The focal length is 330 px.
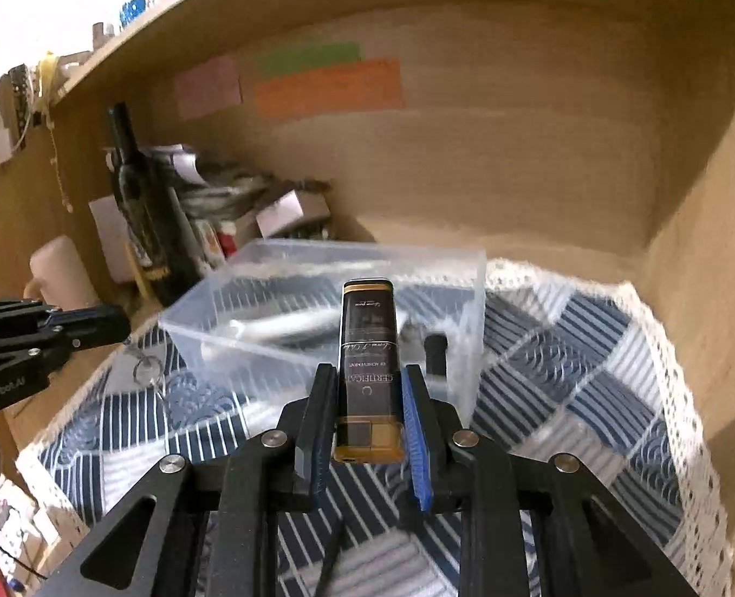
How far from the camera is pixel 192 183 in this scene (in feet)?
1.28

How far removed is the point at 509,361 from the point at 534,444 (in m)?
0.09

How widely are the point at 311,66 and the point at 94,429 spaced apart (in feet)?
1.58

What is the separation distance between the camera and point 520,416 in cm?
22.9

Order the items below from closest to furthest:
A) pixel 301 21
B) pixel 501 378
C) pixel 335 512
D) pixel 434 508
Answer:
pixel 434 508
pixel 335 512
pixel 501 378
pixel 301 21

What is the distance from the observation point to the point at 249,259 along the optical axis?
1.189ft

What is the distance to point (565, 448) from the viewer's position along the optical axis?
0.629 feet

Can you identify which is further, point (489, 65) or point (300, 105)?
point (300, 105)

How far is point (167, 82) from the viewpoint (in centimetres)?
40.8

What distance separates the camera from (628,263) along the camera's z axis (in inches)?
12.99

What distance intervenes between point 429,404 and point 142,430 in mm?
280

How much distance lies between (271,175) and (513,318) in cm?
38.3

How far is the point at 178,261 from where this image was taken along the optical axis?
405 mm

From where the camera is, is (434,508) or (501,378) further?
(501,378)

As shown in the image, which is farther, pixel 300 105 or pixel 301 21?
pixel 300 105

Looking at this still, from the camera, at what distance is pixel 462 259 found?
0.30 metres

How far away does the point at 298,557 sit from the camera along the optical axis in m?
0.16

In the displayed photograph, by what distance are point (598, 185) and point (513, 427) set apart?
289 mm

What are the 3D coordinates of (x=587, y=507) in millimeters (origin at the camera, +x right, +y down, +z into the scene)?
(49, 47, 51)

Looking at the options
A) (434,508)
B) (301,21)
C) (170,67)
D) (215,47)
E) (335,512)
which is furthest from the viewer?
(170,67)

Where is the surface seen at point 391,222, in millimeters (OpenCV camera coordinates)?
(32, -101, 439)

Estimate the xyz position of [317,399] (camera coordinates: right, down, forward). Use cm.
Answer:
(-1.5, 3.1, 9.8)

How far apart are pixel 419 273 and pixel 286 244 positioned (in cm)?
15.6
